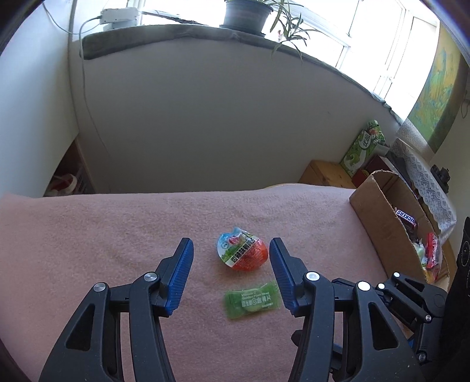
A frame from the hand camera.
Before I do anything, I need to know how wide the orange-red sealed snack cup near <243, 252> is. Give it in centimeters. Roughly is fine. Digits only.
5

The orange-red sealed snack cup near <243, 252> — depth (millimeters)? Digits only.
150

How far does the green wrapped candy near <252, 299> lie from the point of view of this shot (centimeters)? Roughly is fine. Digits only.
13

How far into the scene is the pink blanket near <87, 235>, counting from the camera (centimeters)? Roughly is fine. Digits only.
13

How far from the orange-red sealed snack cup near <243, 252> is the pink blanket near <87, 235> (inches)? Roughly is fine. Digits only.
6

